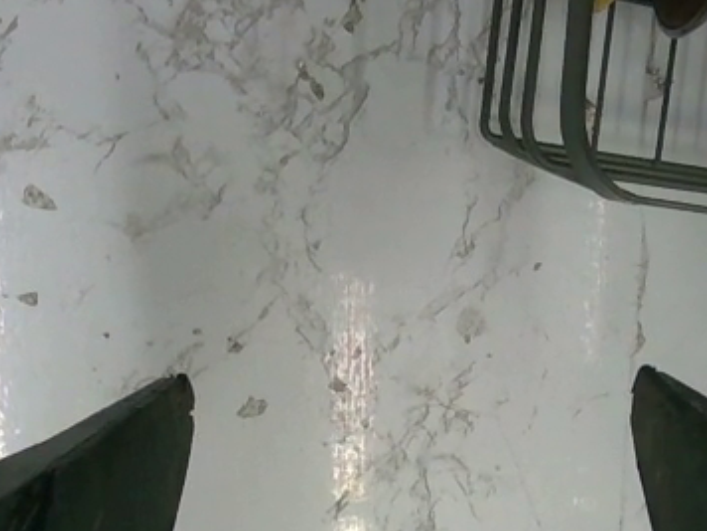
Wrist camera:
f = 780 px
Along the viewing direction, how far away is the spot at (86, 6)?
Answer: 26.7 cm
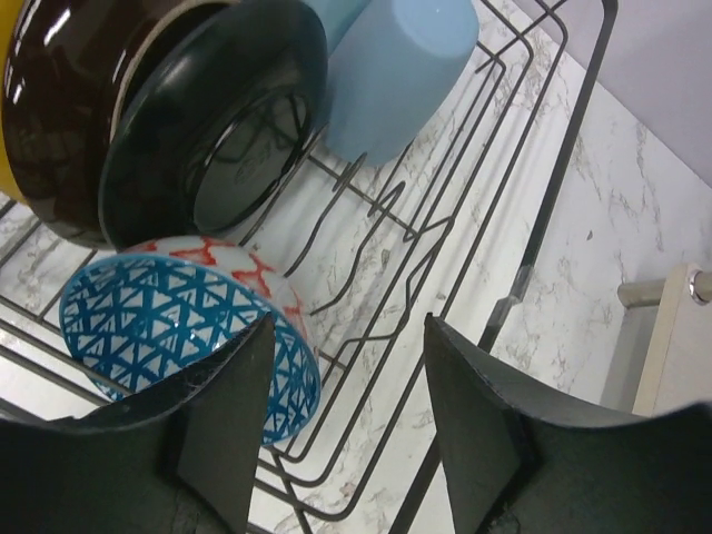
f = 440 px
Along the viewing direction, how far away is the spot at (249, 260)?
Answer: 17.4 cm
